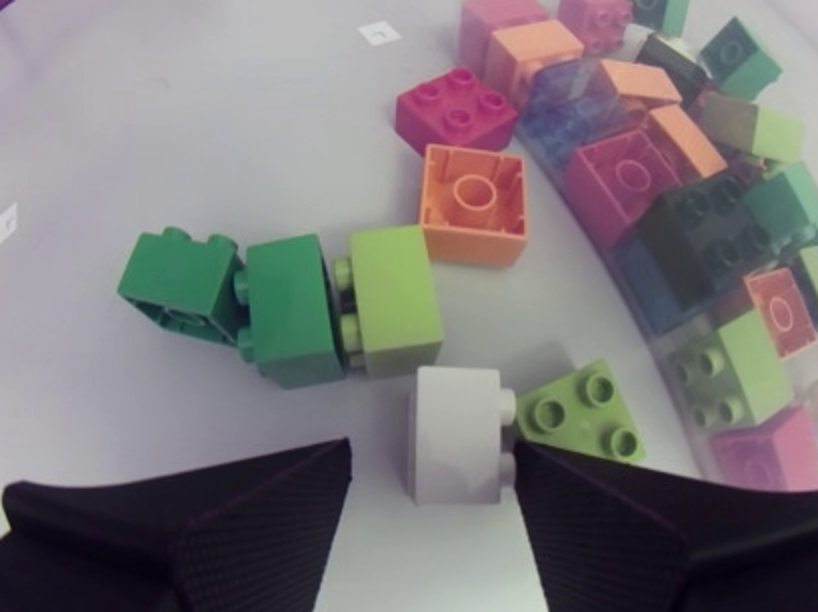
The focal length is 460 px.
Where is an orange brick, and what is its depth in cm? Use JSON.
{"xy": [471, 191], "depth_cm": 13.5}
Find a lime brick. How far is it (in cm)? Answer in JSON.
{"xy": [725, 381], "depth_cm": 11.8}
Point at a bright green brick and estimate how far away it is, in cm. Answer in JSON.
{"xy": [179, 275], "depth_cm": 10.2}
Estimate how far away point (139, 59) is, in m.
0.17
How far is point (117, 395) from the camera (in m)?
0.12
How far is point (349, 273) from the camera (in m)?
0.11
